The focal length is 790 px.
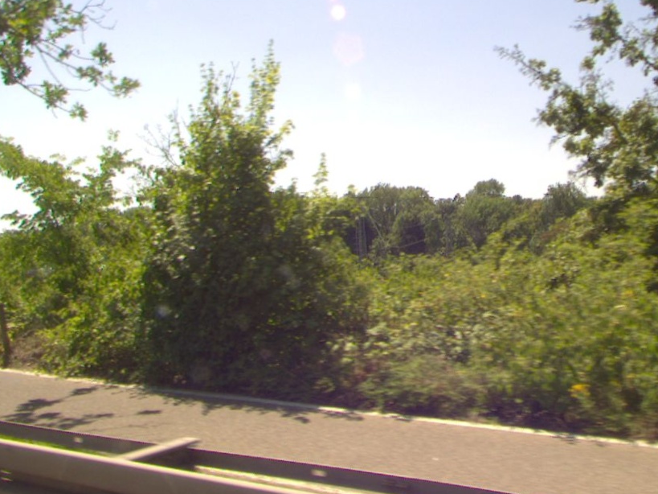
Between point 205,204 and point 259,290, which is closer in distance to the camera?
point 259,290

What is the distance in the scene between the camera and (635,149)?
39.9 feet

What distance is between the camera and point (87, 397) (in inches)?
322

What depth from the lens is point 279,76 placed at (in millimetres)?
8125

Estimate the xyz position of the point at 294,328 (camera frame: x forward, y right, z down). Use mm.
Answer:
(7832, -324, 773)

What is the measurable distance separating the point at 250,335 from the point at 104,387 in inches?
70.8

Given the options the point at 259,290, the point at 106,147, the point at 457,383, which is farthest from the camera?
the point at 106,147

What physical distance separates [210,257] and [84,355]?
2459mm

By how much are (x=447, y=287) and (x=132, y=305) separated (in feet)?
11.4

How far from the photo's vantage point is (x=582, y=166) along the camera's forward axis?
12.2m

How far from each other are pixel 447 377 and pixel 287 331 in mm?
2458

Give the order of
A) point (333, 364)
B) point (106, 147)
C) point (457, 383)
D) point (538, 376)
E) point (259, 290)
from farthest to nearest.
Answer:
point (106, 147) → point (259, 290) → point (333, 364) → point (457, 383) → point (538, 376)

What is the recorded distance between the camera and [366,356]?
23.7 ft

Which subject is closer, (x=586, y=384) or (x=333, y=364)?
(x=586, y=384)

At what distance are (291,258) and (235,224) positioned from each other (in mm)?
672

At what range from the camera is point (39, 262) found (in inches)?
584

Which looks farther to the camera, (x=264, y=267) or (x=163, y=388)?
(x=163, y=388)

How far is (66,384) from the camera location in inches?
352

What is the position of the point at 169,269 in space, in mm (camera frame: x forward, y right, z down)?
(8421, -1645, 230)

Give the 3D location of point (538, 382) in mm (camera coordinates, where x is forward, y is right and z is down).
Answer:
(5920, 1616, 999)

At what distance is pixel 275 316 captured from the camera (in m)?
8.14

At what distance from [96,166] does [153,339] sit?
596cm

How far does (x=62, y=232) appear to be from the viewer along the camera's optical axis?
13953 mm
